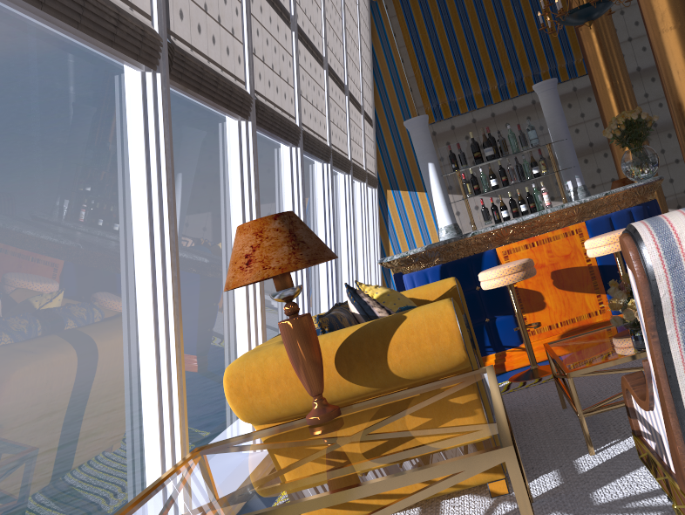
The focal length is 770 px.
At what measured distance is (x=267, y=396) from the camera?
306 centimetres

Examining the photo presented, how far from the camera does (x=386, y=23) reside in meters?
12.3

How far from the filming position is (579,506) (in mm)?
2748

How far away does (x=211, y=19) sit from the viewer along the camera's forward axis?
4331 millimetres

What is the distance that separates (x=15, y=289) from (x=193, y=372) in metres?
5.17

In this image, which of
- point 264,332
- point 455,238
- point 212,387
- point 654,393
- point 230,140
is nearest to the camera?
point 654,393

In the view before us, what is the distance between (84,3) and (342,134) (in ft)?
20.9

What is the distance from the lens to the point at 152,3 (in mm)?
3500

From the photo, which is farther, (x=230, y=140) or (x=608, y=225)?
(x=608, y=225)

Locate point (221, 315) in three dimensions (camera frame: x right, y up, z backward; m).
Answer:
(-3.53, -1.70, -22.89)

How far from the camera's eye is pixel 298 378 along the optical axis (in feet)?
9.96

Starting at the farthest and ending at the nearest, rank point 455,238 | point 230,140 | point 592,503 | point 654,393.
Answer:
point 455,238 > point 230,140 > point 592,503 > point 654,393

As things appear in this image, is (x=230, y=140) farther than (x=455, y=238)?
No

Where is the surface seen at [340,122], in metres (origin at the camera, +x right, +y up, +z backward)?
(-0.02, 1.54, -8.91)

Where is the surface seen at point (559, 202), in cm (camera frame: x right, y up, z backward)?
(199, 51, -703)

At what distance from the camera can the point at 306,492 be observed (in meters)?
2.96

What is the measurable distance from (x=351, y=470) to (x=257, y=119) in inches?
113

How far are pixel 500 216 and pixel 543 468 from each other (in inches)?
157

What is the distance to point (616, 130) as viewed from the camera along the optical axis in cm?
584

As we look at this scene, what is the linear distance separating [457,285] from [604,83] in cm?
680

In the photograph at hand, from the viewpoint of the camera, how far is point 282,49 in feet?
20.0

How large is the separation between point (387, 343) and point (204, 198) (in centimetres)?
2072

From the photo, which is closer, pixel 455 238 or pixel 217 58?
pixel 217 58
